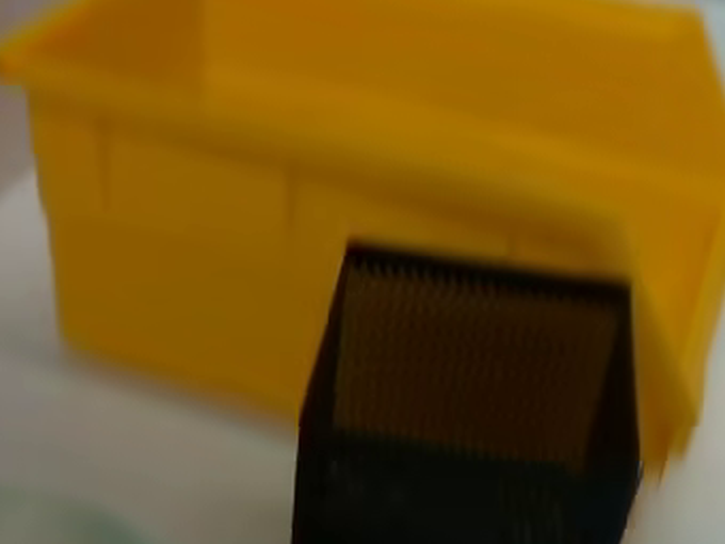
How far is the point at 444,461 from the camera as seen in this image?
0.884 feet

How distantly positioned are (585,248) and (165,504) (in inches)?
6.02

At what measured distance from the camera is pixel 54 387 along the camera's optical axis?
17.08 inches

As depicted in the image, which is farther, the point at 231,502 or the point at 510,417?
the point at 231,502

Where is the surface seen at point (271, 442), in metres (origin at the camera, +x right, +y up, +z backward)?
(-0.030, -0.056, -0.421)

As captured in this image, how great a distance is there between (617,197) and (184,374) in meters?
0.165

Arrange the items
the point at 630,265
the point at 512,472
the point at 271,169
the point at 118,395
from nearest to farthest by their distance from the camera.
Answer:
the point at 512,472 < the point at 630,265 < the point at 271,169 < the point at 118,395

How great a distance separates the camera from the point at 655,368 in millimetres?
347

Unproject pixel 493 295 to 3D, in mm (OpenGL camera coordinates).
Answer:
(33, -6, -328)

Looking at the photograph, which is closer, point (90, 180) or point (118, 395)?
point (90, 180)

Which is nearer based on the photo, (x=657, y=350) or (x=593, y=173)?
(x=657, y=350)

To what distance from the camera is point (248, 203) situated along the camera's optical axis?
1.229 ft

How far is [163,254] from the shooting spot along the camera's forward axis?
0.401 meters

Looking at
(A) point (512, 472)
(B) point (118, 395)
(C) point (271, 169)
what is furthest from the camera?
(B) point (118, 395)

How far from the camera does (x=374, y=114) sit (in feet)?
1.591

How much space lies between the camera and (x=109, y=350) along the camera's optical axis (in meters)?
0.439

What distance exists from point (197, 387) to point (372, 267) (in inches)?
5.05

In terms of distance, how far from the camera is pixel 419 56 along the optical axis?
46.8 centimetres

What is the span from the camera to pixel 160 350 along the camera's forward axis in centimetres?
43.0

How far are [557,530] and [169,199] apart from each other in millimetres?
165

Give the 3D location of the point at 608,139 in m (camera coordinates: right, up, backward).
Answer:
(0.087, 0.047, -0.462)

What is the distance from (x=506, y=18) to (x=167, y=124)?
143mm

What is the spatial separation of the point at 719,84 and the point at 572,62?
4.9 cm
